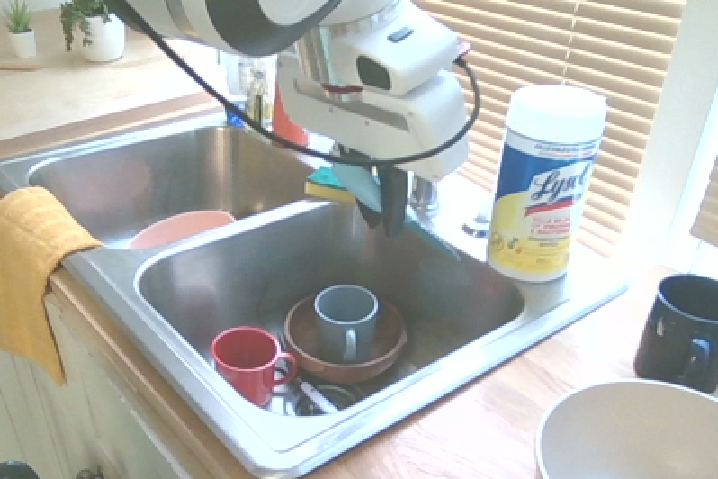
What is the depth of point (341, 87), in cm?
55.8
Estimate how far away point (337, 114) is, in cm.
60.5
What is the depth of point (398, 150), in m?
0.57
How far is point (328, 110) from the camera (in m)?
0.61
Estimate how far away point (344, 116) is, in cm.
59.8
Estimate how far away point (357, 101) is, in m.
0.58
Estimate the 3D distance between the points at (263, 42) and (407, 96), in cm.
11.9
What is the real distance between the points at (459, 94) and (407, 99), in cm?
4.3
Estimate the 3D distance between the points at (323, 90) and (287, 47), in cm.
14.9
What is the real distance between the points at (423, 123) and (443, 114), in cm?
1.7
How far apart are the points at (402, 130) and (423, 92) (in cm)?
4.3
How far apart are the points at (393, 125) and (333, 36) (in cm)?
8.1
